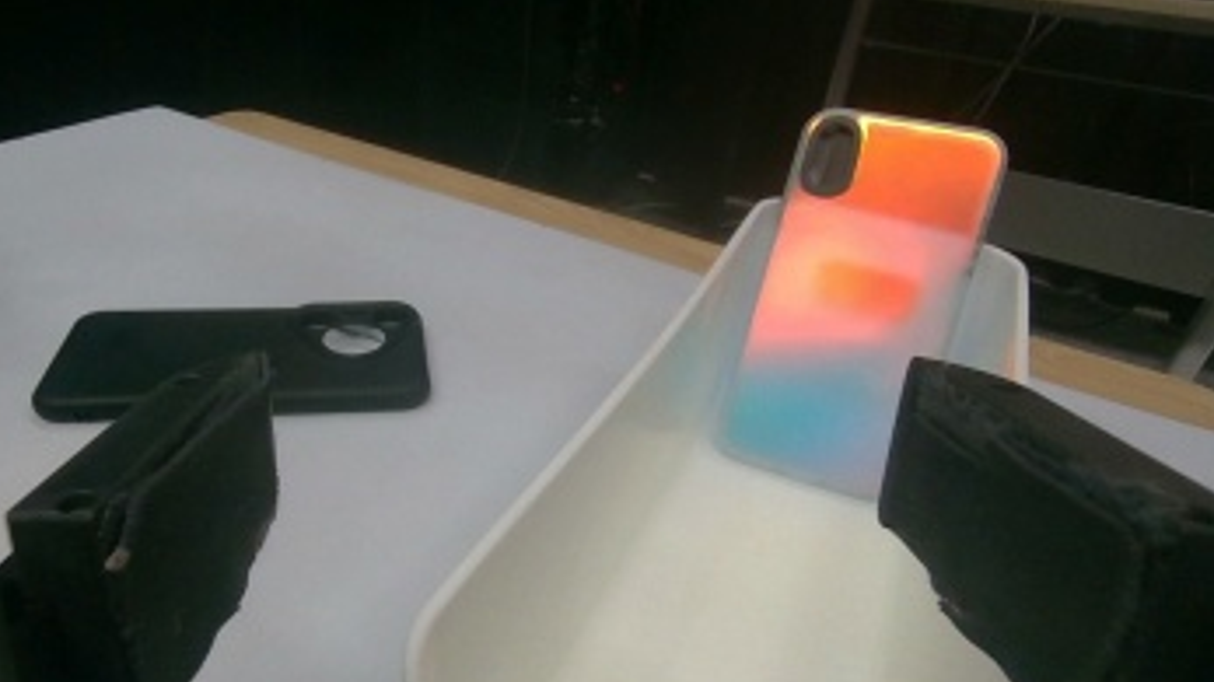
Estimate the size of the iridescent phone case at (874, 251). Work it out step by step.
True span ≈ 14.5 cm
Endpoints: (806, 481), (913, 122)
Span in the image = sqrt((913 - 806)^2 + (481 - 122)^2) = 375 px
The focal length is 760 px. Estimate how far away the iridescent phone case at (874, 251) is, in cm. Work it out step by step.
Depth = focal length * true span / span in the image = 760 * 14.5 / 375 = 29.4 cm
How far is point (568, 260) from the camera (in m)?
0.470
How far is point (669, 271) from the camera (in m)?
0.468
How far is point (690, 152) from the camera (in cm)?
198.5
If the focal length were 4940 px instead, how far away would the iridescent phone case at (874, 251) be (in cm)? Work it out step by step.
Depth = focal length * true span / span in the image = 4940 * 14.5 / 375 = 191.0 cm
